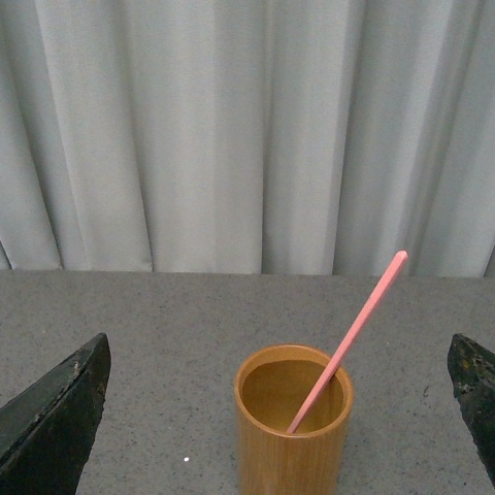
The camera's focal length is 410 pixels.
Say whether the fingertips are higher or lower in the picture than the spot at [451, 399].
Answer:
higher
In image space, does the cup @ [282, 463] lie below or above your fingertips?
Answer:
below
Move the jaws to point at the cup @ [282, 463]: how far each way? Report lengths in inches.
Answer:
right by 0.8 in / down by 7.4 in
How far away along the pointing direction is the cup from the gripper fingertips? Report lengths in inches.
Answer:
around 3.5 in
